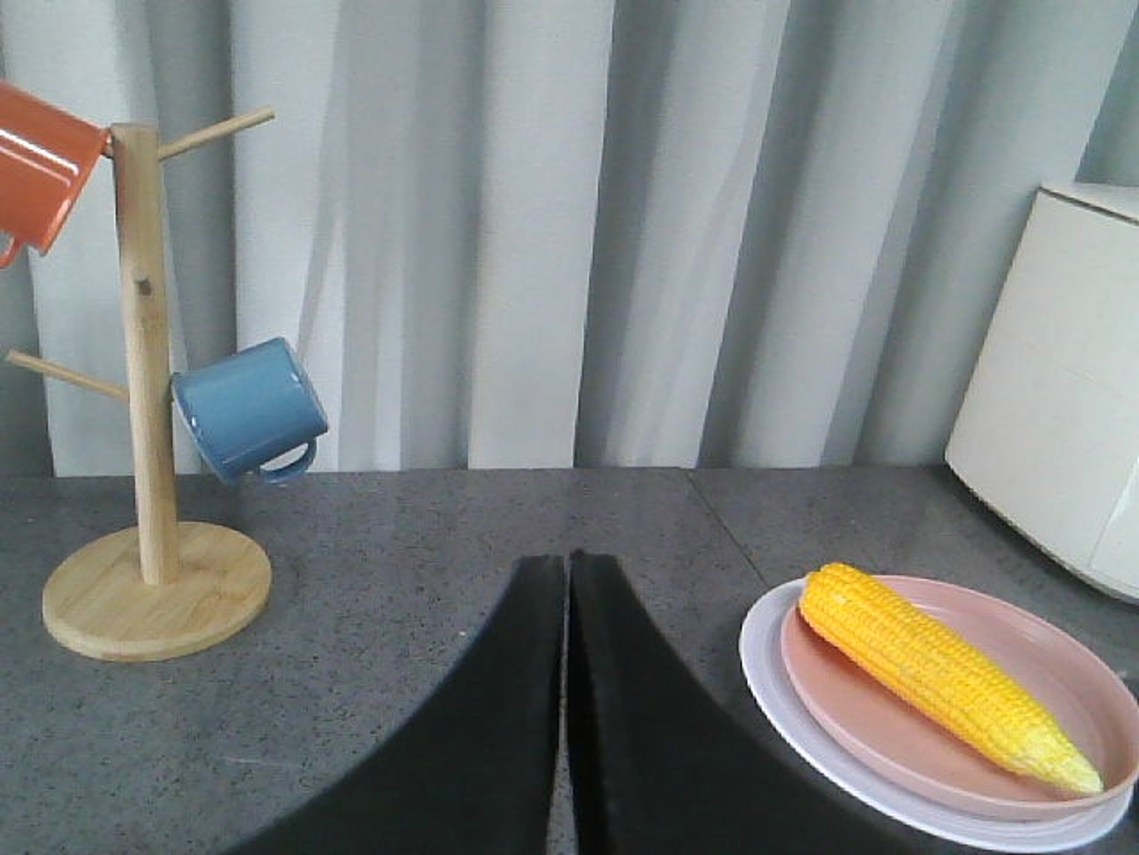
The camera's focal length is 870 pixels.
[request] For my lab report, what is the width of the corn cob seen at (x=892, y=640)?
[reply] 1.9 in.
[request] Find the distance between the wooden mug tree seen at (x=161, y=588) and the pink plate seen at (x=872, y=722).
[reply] 17.1 in.
